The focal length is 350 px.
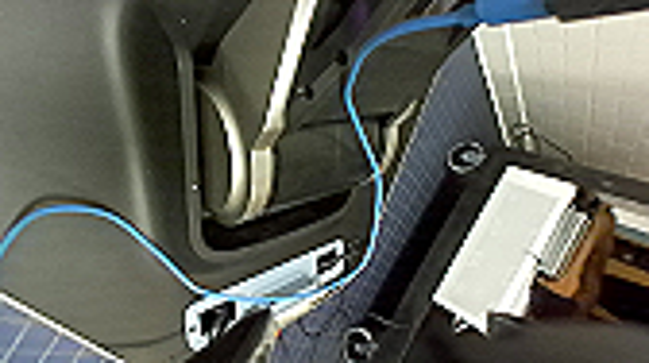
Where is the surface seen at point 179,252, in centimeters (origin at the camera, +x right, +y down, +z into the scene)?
(-12.5, 5.5, 30.7)

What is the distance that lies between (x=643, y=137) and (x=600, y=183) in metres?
0.334

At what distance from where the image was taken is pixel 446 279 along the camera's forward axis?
1.175 meters

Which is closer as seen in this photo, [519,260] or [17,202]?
[17,202]

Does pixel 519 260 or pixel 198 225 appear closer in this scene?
pixel 198 225

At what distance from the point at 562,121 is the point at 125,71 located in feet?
5.200

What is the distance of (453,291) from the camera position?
1146 mm

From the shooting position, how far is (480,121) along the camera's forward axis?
149.9cm

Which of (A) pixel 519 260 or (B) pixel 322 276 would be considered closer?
(B) pixel 322 276

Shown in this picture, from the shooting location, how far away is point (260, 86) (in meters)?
0.224

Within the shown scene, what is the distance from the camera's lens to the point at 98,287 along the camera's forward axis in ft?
0.898

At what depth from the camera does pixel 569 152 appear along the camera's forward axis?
150.4cm

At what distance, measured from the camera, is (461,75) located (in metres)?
1.268

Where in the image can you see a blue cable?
(365, 144)

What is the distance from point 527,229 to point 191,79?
117.2 cm

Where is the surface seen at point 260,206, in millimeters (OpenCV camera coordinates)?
(-46, 12, 270)

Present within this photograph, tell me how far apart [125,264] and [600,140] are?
1662 millimetres

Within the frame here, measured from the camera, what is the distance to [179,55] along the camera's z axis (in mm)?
242
